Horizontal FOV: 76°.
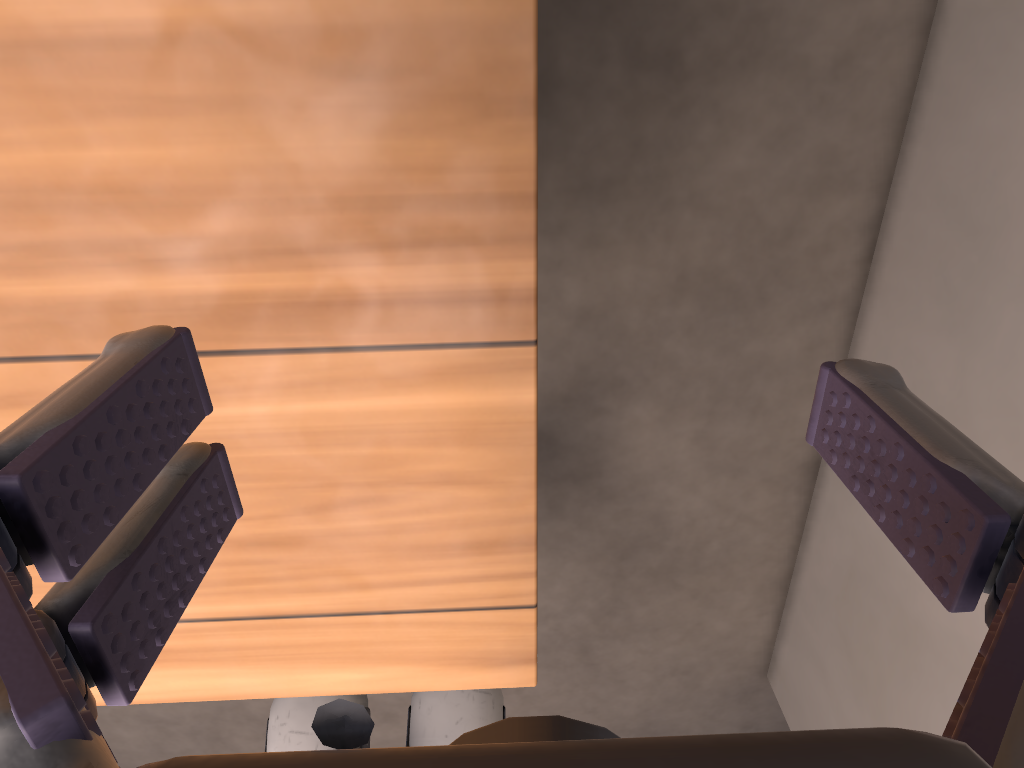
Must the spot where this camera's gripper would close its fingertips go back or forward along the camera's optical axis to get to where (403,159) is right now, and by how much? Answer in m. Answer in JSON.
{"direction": "forward", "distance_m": 0.081}

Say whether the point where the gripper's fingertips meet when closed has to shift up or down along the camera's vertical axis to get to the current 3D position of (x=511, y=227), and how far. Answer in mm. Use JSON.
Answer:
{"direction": "up", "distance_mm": 60}

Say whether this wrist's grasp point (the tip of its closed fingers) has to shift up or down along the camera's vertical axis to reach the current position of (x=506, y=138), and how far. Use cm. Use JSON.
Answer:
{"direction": "up", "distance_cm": 8.6}

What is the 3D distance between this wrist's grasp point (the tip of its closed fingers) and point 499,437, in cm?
13.5

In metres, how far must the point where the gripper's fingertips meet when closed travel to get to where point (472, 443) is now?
0.137

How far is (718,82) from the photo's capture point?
0.923 m

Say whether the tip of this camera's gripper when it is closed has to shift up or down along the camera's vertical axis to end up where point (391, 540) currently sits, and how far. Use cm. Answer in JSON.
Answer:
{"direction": "down", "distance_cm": 6.4}

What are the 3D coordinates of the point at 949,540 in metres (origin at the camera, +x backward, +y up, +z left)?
(-0.093, -0.022, -0.062)

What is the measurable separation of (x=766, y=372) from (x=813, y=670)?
2.081 feet

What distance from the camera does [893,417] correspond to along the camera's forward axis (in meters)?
0.109

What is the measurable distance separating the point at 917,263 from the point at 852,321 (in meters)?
0.179

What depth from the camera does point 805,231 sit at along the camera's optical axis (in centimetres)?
103.1

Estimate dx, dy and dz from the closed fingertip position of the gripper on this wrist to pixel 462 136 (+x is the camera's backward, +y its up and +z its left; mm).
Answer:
(-78, 86, 17)

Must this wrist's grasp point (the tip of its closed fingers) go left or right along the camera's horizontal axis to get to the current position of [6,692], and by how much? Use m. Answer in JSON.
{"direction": "left", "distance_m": 0.042}

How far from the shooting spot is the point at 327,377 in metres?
0.251

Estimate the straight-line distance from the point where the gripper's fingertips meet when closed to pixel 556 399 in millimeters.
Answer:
1031

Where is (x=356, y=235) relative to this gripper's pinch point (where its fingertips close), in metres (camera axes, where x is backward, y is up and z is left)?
(-0.092, 0.057, 0.055)

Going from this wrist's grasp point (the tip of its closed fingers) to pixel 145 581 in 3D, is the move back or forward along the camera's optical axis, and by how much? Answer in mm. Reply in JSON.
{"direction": "back", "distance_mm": 28}

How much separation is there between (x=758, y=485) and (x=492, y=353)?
1151 mm

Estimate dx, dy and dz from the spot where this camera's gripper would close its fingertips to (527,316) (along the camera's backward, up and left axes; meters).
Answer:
(-0.109, 0.031, -0.005)
